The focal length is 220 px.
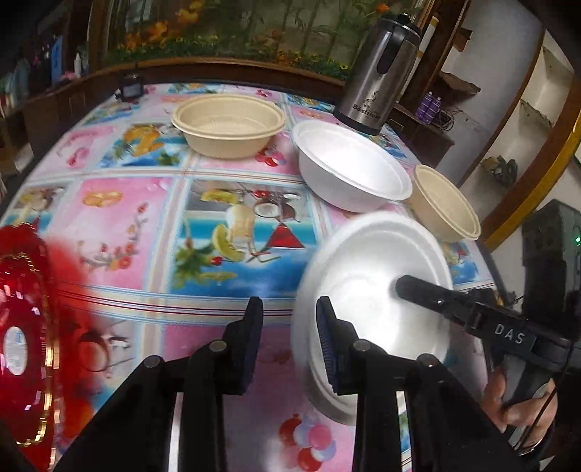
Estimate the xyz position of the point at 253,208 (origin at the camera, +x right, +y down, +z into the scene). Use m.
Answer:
(-0.035, -0.035, 0.211)

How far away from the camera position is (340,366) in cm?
7.0

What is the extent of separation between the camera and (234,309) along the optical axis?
15.0cm

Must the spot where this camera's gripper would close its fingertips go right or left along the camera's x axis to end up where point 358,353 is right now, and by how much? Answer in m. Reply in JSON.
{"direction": "right", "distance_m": 0.025}

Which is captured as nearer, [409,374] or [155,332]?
[409,374]

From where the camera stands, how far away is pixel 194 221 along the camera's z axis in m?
0.18

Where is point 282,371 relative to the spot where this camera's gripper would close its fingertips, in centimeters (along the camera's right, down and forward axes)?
(-0.5, 5.0, 0.2)

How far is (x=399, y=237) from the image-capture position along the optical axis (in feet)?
0.47

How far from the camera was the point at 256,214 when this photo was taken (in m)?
0.21

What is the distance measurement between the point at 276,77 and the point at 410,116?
0.85 meters

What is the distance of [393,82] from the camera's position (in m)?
0.35

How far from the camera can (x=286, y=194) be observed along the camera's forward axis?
236mm

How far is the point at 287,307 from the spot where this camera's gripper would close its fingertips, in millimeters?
34

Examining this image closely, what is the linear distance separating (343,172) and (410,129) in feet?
4.23

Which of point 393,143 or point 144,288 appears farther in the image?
point 393,143

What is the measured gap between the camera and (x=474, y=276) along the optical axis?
0.26 metres

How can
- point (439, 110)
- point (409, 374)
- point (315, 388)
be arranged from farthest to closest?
point (439, 110), point (315, 388), point (409, 374)

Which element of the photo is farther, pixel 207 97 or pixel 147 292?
pixel 207 97

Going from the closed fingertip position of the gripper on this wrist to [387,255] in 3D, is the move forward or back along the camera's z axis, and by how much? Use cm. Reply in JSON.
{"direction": "forward", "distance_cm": 2.0}

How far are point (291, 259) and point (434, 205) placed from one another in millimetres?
197

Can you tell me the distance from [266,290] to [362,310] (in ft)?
0.25

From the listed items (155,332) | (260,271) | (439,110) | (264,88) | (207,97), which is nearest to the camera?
(155,332)

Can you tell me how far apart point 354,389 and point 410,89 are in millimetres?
1744

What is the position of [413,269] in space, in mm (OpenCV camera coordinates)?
(96, 19, 154)

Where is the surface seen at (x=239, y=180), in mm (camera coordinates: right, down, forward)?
(-54, -70, 230)

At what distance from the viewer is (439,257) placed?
0.14 meters

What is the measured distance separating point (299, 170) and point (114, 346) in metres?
0.27
